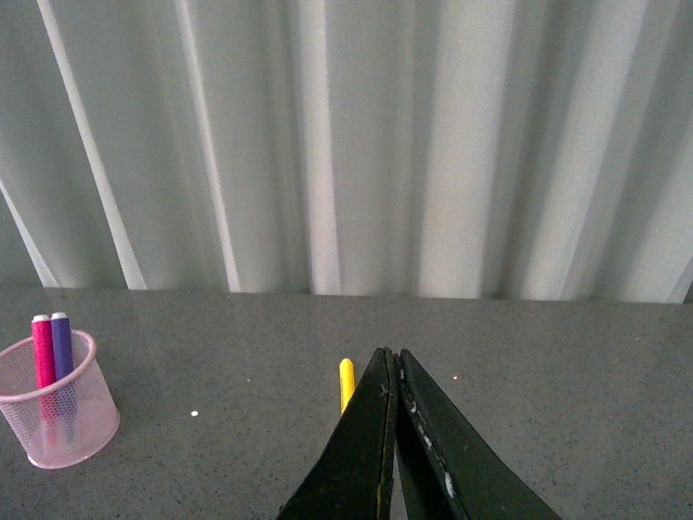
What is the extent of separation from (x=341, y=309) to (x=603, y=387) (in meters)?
0.337

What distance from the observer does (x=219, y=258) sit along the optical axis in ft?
2.224

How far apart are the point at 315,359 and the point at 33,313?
0.433m

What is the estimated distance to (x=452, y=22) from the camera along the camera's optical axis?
464mm

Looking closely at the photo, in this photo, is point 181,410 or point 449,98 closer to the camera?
point 181,410

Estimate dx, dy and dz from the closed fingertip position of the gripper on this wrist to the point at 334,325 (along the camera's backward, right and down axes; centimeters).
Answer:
(-49.0, -2.6, 6.0)

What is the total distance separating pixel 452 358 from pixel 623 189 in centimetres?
33.6

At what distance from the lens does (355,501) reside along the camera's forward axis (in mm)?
58

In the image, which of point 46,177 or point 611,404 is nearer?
point 611,404

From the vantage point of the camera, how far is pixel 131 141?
22.28 inches

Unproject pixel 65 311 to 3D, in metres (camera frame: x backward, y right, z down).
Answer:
(-0.629, -0.414, 0.068)

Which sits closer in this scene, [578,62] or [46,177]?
[578,62]

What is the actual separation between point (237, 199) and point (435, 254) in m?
0.289

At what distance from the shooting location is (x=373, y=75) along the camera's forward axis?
1.665ft

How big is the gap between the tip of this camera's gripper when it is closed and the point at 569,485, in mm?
378

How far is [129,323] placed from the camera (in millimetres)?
603

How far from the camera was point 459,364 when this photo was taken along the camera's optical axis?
1.697 feet

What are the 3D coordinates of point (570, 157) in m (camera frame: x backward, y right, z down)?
(-0.531, 0.277, -0.134)

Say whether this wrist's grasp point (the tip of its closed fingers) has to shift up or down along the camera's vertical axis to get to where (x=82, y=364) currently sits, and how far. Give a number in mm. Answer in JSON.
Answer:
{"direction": "down", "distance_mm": 67}

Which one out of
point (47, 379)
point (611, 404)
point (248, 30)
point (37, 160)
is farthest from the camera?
point (37, 160)

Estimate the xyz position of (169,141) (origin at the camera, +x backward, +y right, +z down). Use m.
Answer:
(-0.597, -0.247, -0.173)

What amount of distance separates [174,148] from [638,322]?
685 mm

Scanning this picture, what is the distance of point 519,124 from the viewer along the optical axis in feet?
1.802

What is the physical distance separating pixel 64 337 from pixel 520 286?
591 millimetres

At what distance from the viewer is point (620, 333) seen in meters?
0.566

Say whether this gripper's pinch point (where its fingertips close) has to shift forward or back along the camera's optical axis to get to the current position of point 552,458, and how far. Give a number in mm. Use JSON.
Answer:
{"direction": "forward", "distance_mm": 302}

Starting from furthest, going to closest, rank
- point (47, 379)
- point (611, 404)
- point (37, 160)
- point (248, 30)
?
1. point (37, 160)
2. point (248, 30)
3. point (611, 404)
4. point (47, 379)
